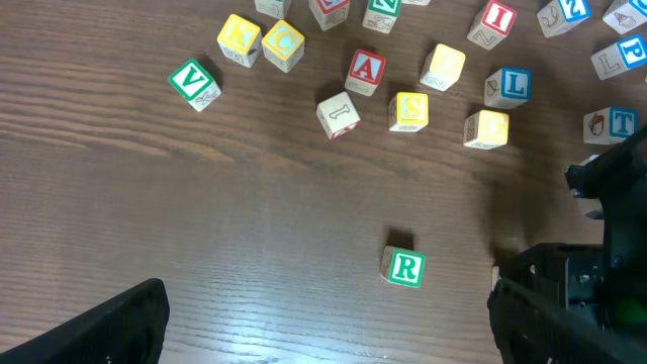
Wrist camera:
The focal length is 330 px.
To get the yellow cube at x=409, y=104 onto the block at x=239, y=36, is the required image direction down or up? up
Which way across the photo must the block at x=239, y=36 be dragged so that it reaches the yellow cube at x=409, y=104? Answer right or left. right
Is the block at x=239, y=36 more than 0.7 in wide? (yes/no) yes
